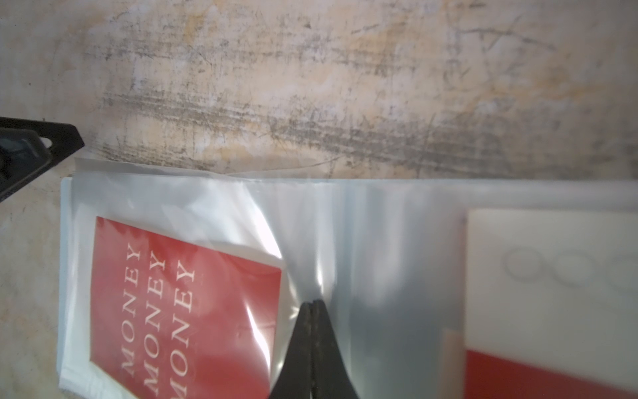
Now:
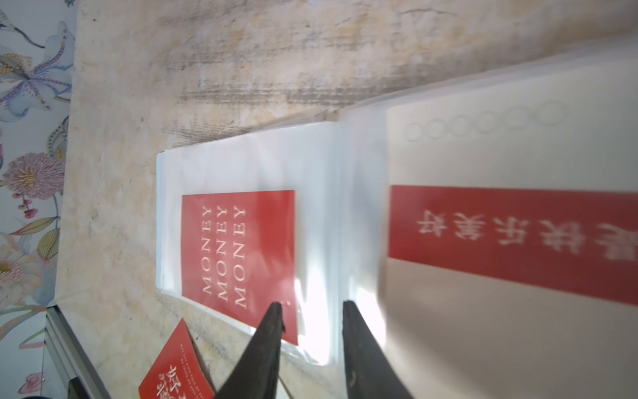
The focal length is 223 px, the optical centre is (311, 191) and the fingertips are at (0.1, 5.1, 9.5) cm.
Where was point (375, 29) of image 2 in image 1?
[419, 50]
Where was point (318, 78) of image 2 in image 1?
[323, 109]
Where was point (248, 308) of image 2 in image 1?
out of view
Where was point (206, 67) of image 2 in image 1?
[145, 61]
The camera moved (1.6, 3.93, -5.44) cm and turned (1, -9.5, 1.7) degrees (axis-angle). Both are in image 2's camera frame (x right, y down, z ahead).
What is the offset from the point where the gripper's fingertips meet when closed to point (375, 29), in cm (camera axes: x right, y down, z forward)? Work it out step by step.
Same point in image 1: (419, 50)
Lens distortion: small
With the camera's turn undone = (419, 50) rotated by (-1, 9.5, -1.7) degrees = (463, 38)
Shift in x = 463 − 375 = 88 px
Pixels from centre = 463 − 311 = 152 px
Depth = (focal length × move right − pixels from centre × move ahead) / shift = (223 × 1.6 − 152 × (-5.44)) / 88 = (356.8 − (-826.88)) / 88 = 1183.68 / 88 = 13.5 cm
Right of the camera ≈ 3.9 cm
Down from the camera ≈ -9.1 cm
From the fingertips = (right, down, depth) − fingertips = (3.9, -9.1, 13.5) − (0.1, 5.1, 9.5) = (3.8, -14.2, 4.0) cm
Between the fingers? no
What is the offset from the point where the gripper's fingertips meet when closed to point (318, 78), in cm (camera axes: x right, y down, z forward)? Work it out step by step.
Same point in image 1: (323, 109)
Lens distortion: small
With the camera's turn undone = (323, 109) rotated by (-1, 9.5, -1.7) degrees = (358, 111)
Shift in x = 358 − 318 = 40 px
Pixels from centre = 358 − 311 = 47 px
Depth = (focal length × move right − pixels from centre × move ahead) / shift = (223 × 1.6 − 47 × (-5.44)) / 40 = (356.8 − (-255.68)) / 40 = 612.48 / 40 = 15.3 cm
Right of the camera ≈ 0.5 cm
Down from the camera ≈ -7.2 cm
From the fingertips = (right, down, depth) − fingertips = (0.5, -7.2, 15.3) − (0.1, 5.1, 9.5) = (0.4, -12.3, 5.8) cm
Between the fingers? no
